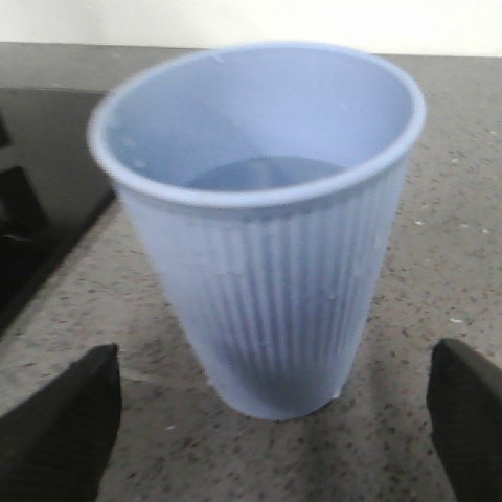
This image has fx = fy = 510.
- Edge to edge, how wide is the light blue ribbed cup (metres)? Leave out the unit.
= 0.069
